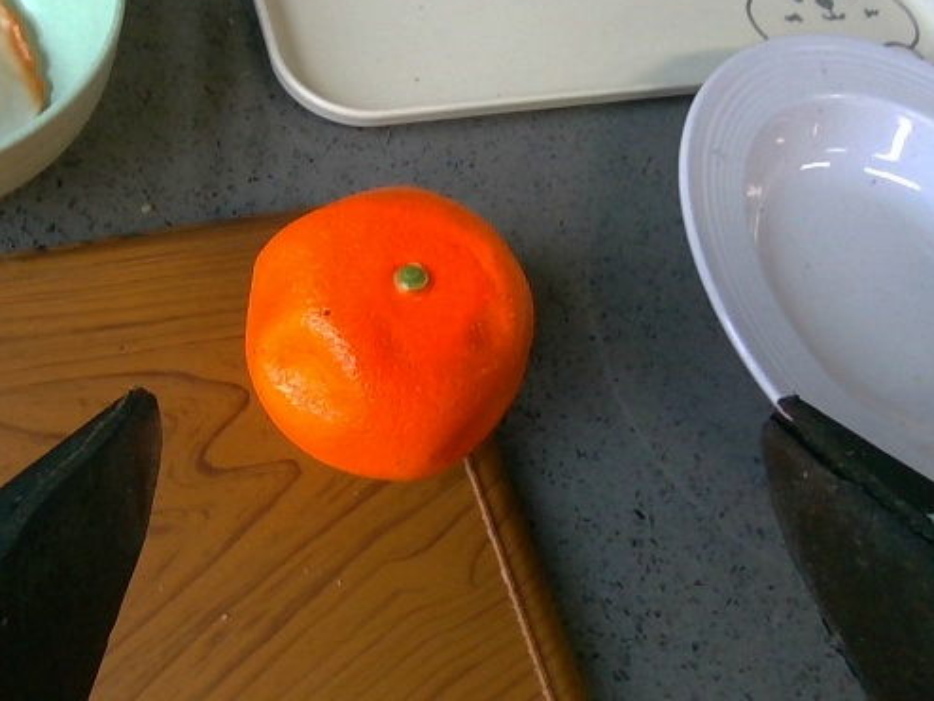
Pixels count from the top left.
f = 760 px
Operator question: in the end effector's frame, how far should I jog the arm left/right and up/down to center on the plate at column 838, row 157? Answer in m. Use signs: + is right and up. +0.179, -0.051
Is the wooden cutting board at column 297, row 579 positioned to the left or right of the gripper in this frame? left
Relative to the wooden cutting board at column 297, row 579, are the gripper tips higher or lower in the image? higher
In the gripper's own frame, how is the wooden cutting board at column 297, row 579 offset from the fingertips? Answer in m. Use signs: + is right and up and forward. -0.032, -0.096, +0.047
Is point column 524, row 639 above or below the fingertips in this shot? below
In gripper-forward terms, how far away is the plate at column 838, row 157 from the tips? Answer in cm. 21.4
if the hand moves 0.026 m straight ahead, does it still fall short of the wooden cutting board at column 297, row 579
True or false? true
